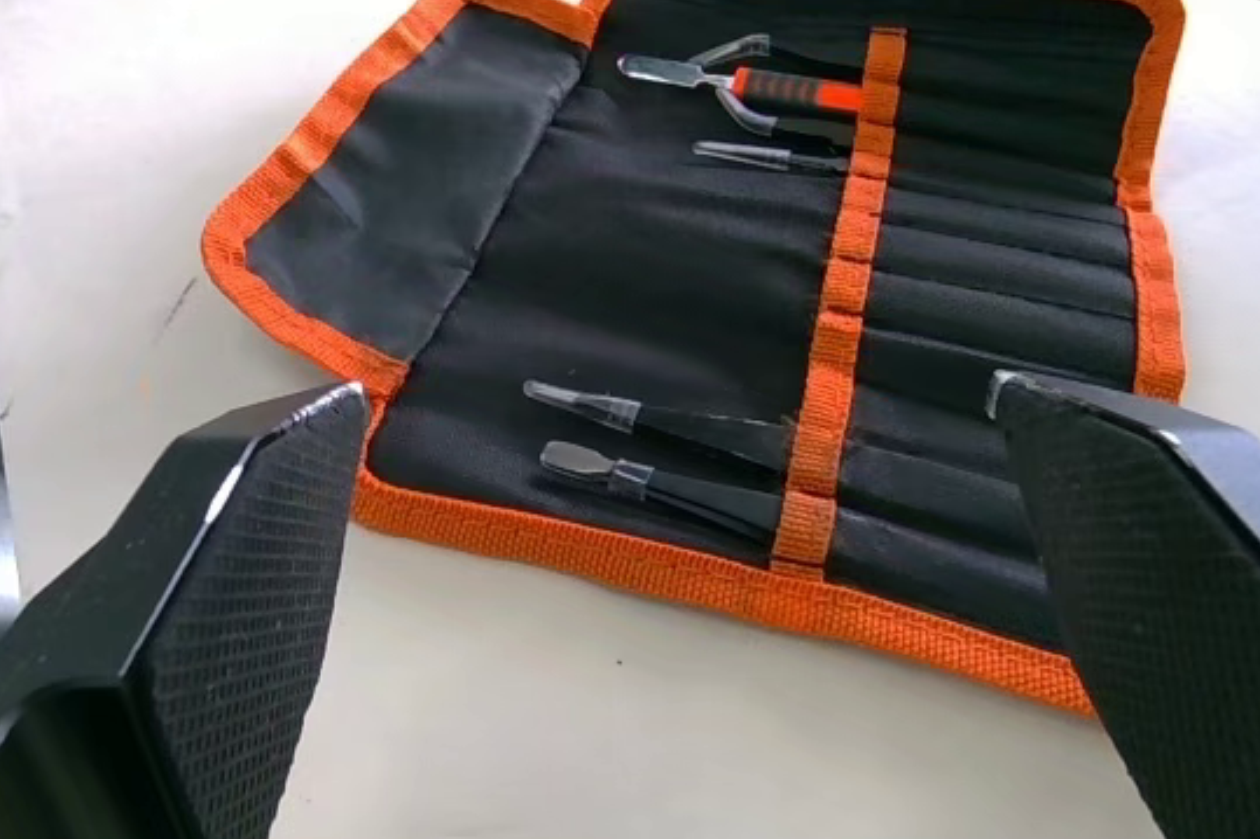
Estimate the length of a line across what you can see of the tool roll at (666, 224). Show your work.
Actual size ≈ 20.3 cm
Endpoints: (297, 129), (1182, 357)
Size in pixels = √((1182 − 297)² + (357 − 129)²) = 914 px
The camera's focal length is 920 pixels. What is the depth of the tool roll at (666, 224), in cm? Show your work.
Depth = focal length × actual size ÷ size in pixels = 920 × 20.3 ÷ 914 = 20.4 cm
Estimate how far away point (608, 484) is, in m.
0.171
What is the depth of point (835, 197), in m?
0.224
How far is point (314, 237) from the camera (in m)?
0.212
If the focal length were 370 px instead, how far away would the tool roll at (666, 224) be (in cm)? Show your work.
Depth = focal length × actual size ÷ size in pixels = 370 × 20.3 ÷ 914 = 8.2 cm
